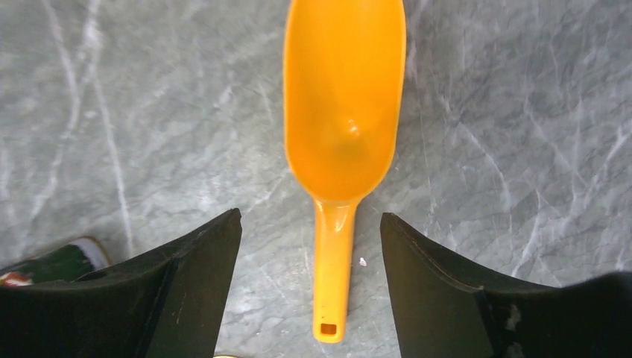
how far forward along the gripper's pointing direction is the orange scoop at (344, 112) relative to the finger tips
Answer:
about 0.050 metres
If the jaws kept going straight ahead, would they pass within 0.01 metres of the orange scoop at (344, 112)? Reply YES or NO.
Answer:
NO
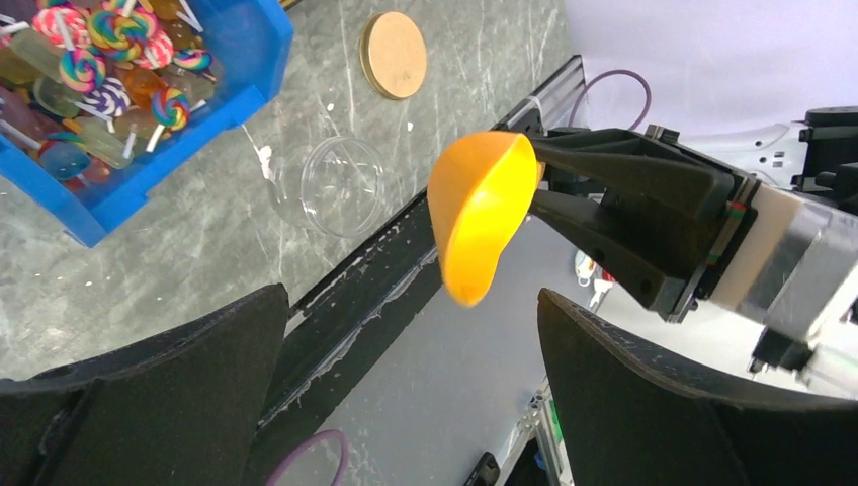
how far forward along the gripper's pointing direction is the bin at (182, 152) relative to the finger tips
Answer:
about 0.129 metres
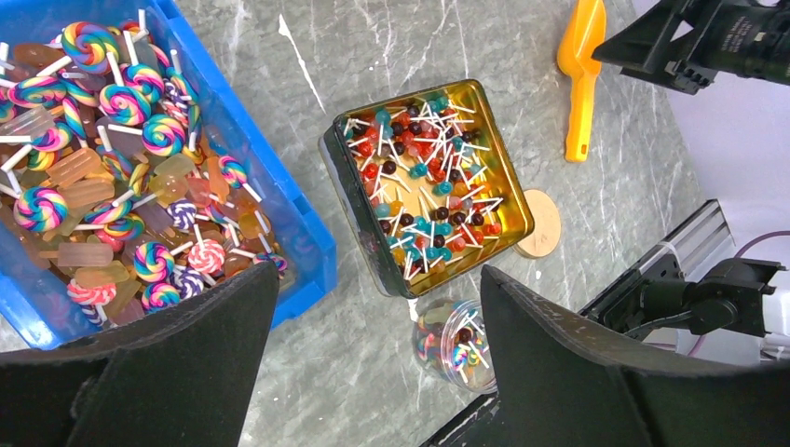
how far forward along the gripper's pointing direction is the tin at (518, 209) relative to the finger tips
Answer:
about 0.203 metres
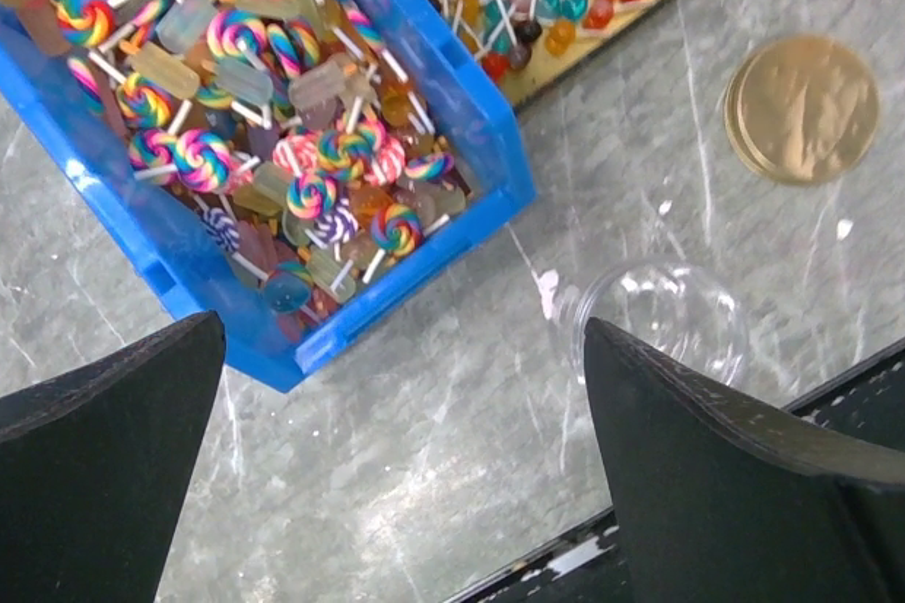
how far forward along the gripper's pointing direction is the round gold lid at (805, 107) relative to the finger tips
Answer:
about 0.209 metres
